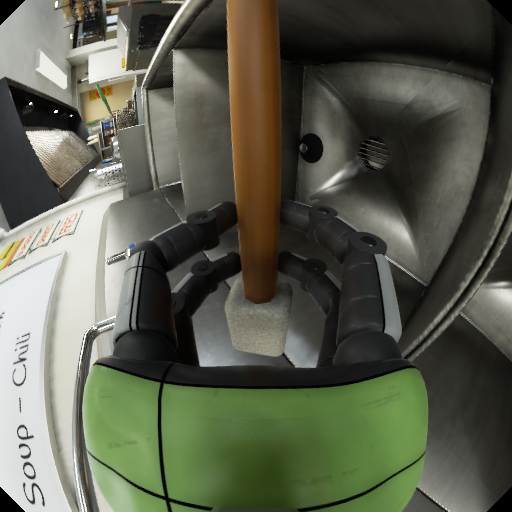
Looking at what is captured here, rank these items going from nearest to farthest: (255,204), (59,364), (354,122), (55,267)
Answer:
1. (255,204)
2. (59,364)
3. (354,122)
4. (55,267)

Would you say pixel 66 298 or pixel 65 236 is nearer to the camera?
pixel 66 298

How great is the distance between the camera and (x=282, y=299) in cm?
15.0

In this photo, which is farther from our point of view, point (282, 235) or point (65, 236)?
point (65, 236)

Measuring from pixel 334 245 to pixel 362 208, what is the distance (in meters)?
0.46

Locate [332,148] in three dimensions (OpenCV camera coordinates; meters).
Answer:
(0.201, -0.282, 0.469)

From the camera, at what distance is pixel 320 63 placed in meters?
0.36

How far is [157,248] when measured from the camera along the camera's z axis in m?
0.08

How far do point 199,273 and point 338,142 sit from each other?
504 millimetres

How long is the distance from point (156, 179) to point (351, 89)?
2.716 ft

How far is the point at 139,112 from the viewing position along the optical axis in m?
1.02

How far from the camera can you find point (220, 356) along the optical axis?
26.8cm

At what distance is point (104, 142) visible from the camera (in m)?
3.08

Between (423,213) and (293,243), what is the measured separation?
1.022 ft

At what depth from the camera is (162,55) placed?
0.909 feet

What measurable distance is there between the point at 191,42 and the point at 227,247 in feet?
1.52

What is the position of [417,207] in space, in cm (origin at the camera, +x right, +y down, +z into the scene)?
(34.1, -10.2, 33.8)

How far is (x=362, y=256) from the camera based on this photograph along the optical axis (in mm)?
70

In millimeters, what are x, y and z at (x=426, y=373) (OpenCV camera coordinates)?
(269, 186, 211)

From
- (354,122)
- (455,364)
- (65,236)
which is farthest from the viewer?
(65,236)

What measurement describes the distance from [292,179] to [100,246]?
0.65 metres

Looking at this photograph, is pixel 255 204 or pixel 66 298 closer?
pixel 255 204

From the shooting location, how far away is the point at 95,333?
21.9 centimetres
